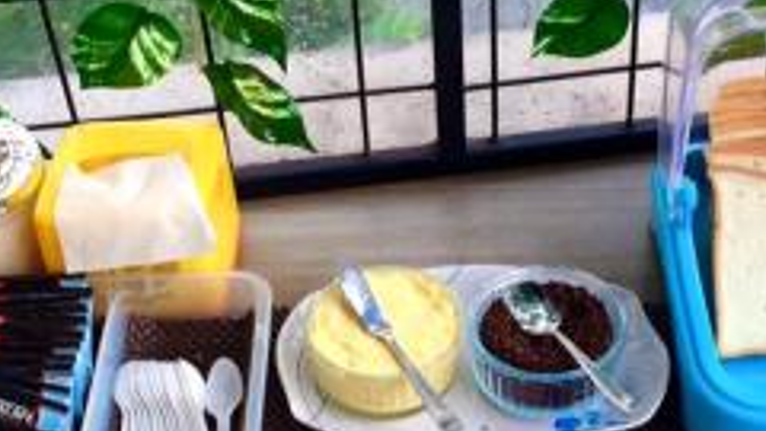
Question: Which one is more distant from the lens: pixel 445,362 or pixel 489,138?
Answer: pixel 489,138

Question: Which one is more distant from the lens: pixel 537,359 or pixel 464,126?
Answer: pixel 464,126

Question: What distance is the white plate from the camera at? Measure in m.
Answer: 1.30

